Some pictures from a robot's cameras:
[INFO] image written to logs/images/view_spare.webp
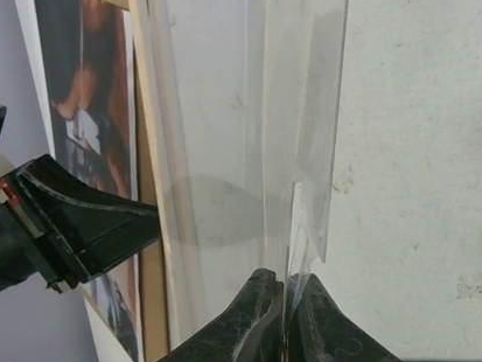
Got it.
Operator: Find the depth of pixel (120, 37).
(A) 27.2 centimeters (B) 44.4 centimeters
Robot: (B)
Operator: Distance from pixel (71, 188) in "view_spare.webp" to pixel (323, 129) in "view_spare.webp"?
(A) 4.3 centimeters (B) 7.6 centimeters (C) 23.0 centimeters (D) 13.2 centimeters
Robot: (C)
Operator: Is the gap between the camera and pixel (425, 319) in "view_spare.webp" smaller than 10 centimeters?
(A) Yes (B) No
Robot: (B)
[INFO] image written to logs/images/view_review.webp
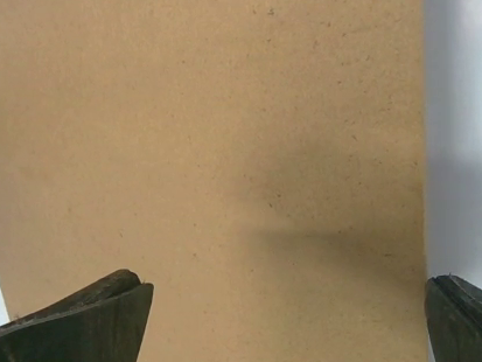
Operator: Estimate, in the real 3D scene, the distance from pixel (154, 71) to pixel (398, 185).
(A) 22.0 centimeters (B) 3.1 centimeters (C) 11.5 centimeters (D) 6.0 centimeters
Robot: (C)
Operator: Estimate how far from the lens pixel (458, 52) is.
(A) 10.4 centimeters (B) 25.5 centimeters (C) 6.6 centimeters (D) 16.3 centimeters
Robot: (D)
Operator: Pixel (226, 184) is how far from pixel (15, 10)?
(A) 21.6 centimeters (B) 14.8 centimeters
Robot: (B)
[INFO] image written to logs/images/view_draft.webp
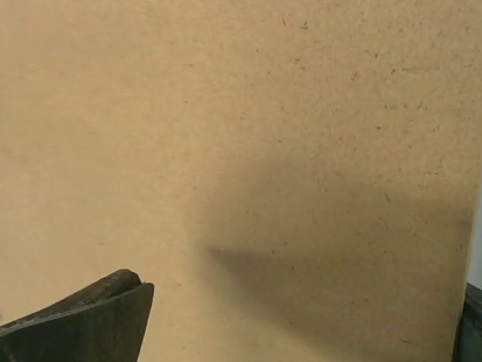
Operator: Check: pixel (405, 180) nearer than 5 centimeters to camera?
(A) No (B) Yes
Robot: (A)
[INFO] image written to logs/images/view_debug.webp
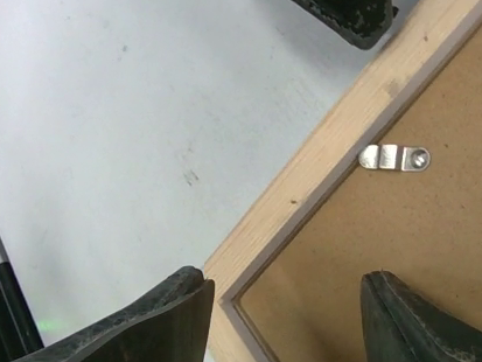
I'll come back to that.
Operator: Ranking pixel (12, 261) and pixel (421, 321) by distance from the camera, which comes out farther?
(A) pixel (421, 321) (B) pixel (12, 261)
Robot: (B)
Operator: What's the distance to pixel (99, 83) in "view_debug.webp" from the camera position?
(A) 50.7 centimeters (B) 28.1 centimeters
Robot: (B)
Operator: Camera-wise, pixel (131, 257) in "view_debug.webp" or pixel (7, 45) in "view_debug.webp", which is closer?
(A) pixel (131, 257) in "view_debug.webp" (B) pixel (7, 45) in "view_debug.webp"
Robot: (A)
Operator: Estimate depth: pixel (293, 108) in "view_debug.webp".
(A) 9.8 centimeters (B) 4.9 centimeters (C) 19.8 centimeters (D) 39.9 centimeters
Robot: (C)
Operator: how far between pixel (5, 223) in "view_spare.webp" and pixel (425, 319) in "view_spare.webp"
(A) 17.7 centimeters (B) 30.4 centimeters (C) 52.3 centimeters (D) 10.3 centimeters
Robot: (B)
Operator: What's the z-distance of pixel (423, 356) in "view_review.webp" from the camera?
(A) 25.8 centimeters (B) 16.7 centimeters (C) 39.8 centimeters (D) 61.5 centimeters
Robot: (B)
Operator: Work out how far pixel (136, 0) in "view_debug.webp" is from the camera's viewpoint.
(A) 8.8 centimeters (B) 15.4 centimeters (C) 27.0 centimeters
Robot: (C)
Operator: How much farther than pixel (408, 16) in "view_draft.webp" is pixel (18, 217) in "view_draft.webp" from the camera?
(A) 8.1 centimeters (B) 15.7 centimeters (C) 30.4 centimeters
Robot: (B)
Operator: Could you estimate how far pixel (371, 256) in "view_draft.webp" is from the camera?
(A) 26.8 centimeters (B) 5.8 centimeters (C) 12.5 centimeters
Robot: (C)
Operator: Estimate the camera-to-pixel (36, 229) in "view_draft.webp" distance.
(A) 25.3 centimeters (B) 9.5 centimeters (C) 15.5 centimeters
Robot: (A)
